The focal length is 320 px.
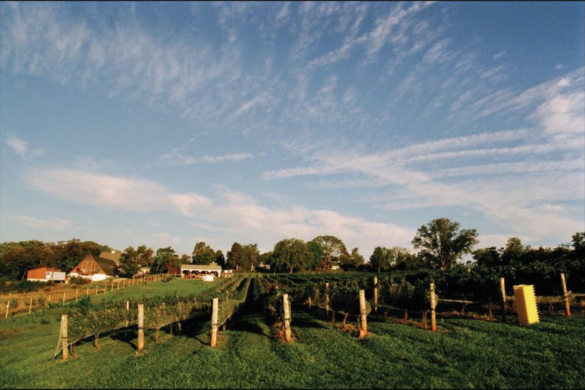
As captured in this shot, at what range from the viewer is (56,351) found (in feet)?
48.4

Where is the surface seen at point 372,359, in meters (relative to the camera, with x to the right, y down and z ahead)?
(3.18, 6.56, 12.72)

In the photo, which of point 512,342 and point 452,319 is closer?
point 512,342

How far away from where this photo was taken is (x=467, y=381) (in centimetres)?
1022

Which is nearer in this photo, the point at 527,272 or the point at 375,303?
the point at 375,303

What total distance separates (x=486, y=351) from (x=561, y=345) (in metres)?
3.22

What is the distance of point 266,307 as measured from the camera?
91.3 feet

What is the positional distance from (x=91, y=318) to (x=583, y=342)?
2277cm

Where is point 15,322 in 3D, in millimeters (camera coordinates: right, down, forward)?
(-25745, 11801, 29562)

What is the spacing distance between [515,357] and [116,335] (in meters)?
22.1

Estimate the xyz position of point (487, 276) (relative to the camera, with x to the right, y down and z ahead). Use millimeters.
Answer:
(14906, 6246, 24375)

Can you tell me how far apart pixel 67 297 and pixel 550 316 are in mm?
52479

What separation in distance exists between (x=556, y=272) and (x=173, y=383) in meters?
27.8

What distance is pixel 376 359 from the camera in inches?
501

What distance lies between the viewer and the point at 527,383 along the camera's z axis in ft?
32.4

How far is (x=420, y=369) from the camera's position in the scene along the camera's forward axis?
11.4 meters

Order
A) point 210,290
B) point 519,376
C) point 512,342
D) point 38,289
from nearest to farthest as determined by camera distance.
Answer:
point 519,376 < point 512,342 < point 210,290 < point 38,289

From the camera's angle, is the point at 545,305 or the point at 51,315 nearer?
the point at 545,305

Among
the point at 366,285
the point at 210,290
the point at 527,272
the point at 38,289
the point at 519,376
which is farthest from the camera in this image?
the point at 38,289

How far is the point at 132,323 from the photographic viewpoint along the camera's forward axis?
1903 centimetres

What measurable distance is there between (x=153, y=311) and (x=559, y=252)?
6002cm

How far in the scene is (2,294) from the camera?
51.8 metres

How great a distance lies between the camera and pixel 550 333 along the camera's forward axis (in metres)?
15.2
